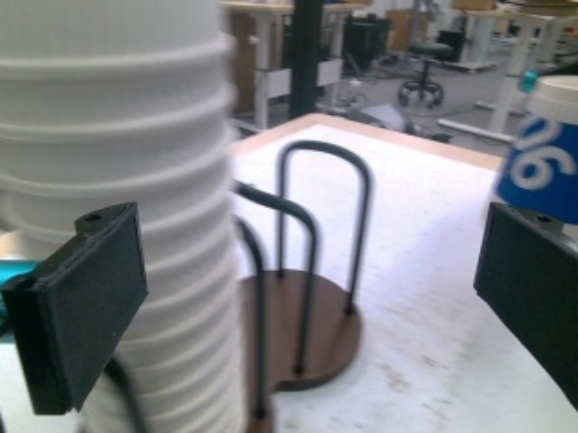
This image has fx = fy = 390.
**At what distance from the camera does pixel x=389, y=269 appear, in inches?**
14.0 inches.

**At what distance from the camera does pixel x=239, y=121 appear, in inches?**
98.9 inches.

**At what distance from the camera does pixel x=484, y=121 appear, in inches?**
112.3 inches.

**At what distance from the camera does pixel x=273, y=224 appear, in inches?**
16.1 inches.

